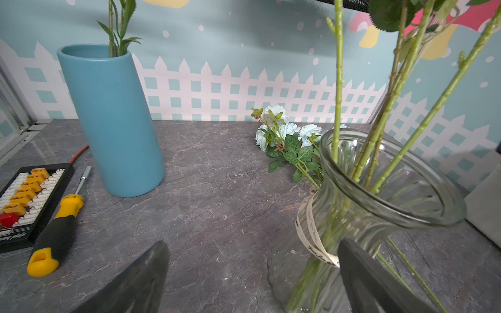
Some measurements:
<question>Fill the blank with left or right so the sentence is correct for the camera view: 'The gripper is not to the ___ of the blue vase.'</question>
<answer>Left.</answer>
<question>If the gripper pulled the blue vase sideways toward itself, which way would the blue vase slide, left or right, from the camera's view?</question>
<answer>Right.</answer>
